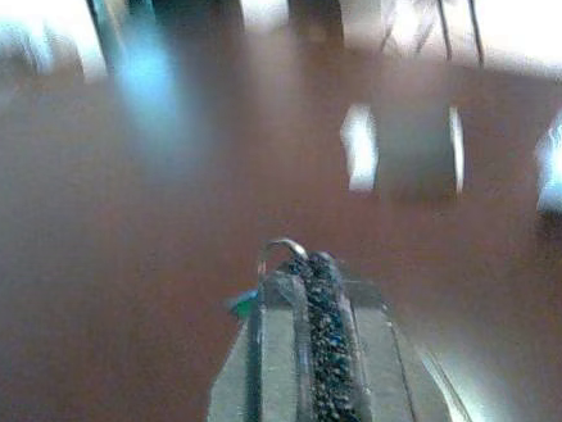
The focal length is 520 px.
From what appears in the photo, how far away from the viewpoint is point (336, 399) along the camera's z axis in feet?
0.23

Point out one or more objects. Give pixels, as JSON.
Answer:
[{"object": "metal ring", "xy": [282, 250]}]

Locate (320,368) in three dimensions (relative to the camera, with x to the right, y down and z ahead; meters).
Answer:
(0.005, 0.022, 0.073)

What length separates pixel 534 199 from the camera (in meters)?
0.36

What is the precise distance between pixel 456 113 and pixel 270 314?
40.0 cm

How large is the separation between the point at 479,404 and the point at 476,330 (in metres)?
0.05

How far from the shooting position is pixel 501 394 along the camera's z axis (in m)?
0.24

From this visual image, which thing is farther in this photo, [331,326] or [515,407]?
[515,407]

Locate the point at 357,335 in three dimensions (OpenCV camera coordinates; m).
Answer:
(0.011, 0.019, 0.079)

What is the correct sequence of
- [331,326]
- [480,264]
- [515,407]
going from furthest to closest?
[480,264] > [515,407] > [331,326]

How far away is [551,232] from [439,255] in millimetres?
71

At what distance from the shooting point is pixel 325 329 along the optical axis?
0.260ft

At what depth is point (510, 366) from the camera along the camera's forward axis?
254mm

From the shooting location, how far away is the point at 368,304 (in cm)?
8.5

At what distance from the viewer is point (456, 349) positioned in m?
0.27

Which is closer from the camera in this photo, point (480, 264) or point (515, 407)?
point (515, 407)

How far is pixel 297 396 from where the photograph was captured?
6.9cm

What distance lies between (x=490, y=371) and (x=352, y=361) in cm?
20.8
